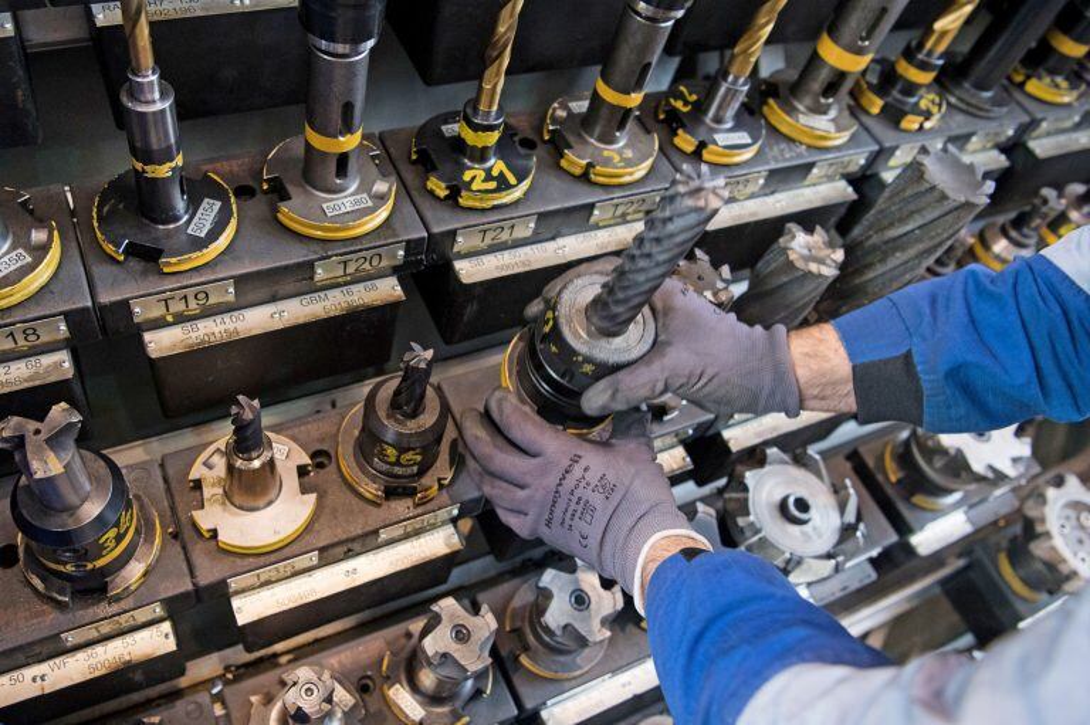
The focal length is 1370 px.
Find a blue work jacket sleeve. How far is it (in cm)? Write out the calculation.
Pixel: (978, 344)
Edge pixels: (853, 380), (1089, 315)
Size in the image = sqrt((1089 - 853)**2 + (380 - 315)**2) = 245 px
Real size ~ 16.6 cm
Distance = focal length * real size / size in the image = 1370 * 16.6 / 245 = 92.8 cm
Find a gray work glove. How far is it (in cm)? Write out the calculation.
Pixel: (572, 485)
Edge pixels: (461, 426), (703, 539)
Size in the image = sqrt((703 - 461)**2 + (539 - 426)**2) = 267 px
Real size ~ 17.8 cm
Distance = focal length * real size / size in the image = 1370 * 17.8 / 267 = 91.3 cm
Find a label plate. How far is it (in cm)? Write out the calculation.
Pixel: (271, 317)
Edge pixels: (144, 348), (399, 285)
Size in the image = sqrt((399 - 144)**2 + (348 - 285)**2) = 263 px
Real size ~ 17.9 cm
Distance = focal length * real size / size in the image = 1370 * 17.9 / 263 = 93.2 cm
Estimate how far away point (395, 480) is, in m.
0.932
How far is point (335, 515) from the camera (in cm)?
93.2
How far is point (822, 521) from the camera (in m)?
1.101
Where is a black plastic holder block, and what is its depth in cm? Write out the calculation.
Pixel: (259, 300)
Edge pixels: (102, 322), (420, 263)
Size in the image = sqrt((420 - 102)**2 + (322 - 263)**2) = 323 px
Real size ~ 21.9 cm
Distance = focal length * real size / size in the image = 1370 * 21.9 / 323 = 92.9 cm
